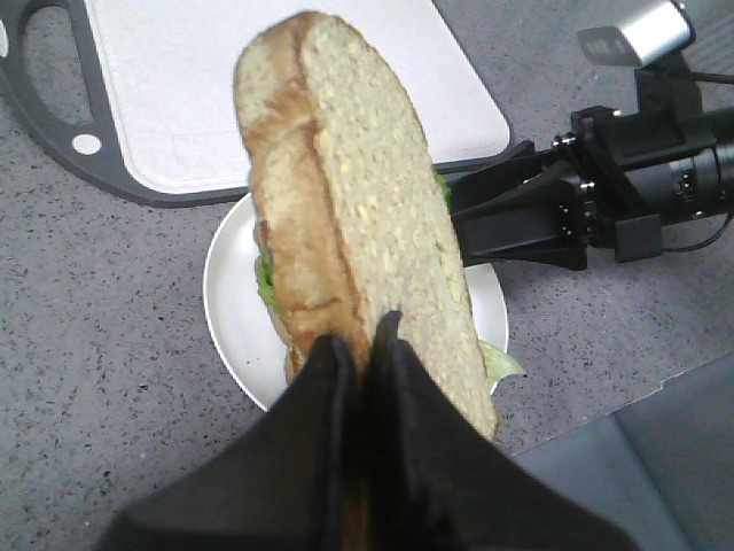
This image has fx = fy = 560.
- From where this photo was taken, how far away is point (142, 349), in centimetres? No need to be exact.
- Close to 29cm.
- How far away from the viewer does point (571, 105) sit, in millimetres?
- Estimated at 530mm.
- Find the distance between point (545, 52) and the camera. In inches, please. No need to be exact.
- It's about 22in away.
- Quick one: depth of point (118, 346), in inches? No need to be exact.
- Maybe 11in.
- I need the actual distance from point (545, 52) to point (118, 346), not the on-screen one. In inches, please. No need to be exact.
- Straight line: 19in.
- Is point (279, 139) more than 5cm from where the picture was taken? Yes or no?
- yes
